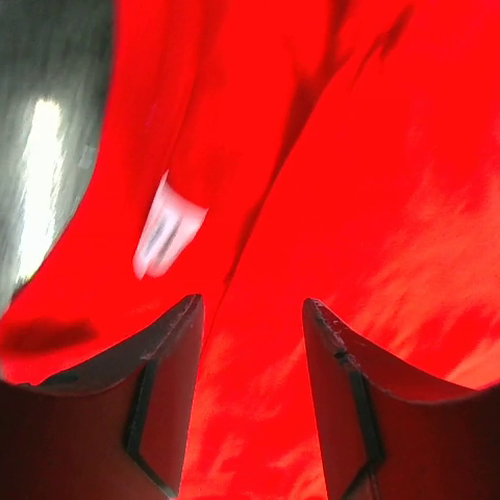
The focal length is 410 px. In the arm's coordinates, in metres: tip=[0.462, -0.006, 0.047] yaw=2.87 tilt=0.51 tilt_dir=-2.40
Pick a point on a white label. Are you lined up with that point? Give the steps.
White label: pixel (165, 235)
Going straight down, the gripper lands at: (234, 271)
Offset right in the image ~ -0.029 m
Offset up in the image ~ 0.029 m
Image right, in the arm's axes = (cos(yaw), sin(yaw)) = (cos(2.87), sin(2.87)) = (-0.963, 0.268)
Image up, in the arm's axes = (-sin(yaw), cos(yaw)) = (-0.268, -0.963)
Move = offset right * image right + offset up * image up = -0.029 * (-0.963, 0.268) + 0.029 * (-0.268, -0.963) = (0.020, -0.036) m
Goal = tip + move = (0.462, -0.006) + (0.020, -0.036) = (0.482, -0.042) m
Distance to move = sqrt(0.020**2 + (-0.036)**2) = 0.041 m
Lined up (within 0.02 m)? 0.041 >= 0.02, so no
